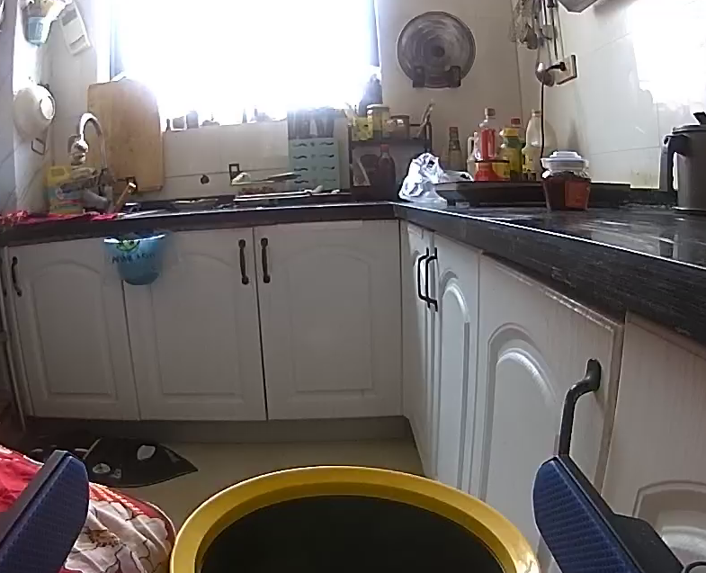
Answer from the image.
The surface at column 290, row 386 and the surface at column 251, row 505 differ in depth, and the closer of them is the surface at column 251, row 505.
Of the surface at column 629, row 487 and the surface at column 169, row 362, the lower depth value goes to the surface at column 629, row 487.
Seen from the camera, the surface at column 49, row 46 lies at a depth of 6.3 ft.
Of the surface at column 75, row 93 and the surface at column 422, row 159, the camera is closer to the surface at column 422, row 159.
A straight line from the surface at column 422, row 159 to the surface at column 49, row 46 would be 5.3 ft long.
